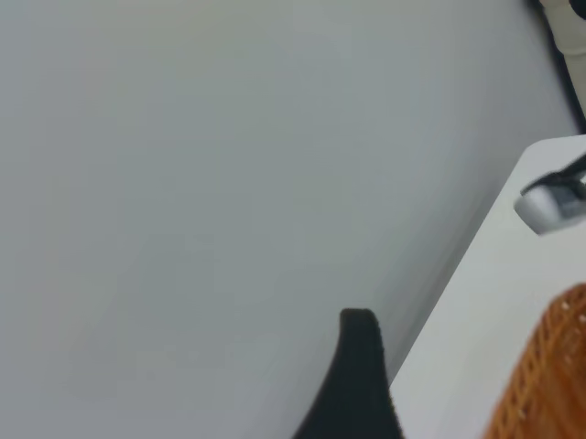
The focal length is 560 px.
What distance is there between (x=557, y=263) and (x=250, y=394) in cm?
34.3

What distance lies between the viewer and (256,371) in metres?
0.554

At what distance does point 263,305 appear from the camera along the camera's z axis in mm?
551

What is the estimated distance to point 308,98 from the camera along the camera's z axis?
562mm

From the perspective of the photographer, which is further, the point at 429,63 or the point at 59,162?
the point at 429,63

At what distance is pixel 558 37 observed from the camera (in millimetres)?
797

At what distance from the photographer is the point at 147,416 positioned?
48.5 cm

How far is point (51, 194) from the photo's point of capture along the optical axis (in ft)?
1.361

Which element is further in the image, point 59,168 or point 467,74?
point 467,74

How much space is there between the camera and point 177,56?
1.533ft

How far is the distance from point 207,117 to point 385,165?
0.237 metres

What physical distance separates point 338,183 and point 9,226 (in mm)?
321

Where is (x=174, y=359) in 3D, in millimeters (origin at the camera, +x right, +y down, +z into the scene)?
(-110, 118, 495)

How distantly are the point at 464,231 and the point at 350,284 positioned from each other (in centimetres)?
21.4

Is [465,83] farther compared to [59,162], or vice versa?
[465,83]

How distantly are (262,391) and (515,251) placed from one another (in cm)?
32.4

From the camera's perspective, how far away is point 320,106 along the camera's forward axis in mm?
574

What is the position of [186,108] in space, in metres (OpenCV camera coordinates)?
(-0.096, -0.100, 0.477)

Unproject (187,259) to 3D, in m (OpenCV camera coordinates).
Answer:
(-0.098, 0.029, 0.491)

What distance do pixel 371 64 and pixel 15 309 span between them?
421mm

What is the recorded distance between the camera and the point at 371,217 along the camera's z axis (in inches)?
25.06
